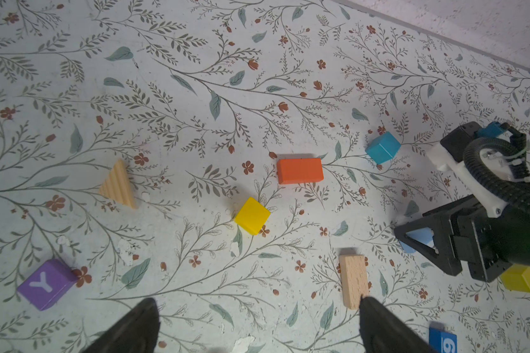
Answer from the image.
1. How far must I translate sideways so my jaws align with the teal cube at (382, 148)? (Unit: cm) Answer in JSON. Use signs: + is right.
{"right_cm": 18.0}
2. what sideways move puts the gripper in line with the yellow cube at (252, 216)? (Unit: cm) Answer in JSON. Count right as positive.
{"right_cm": -0.8}
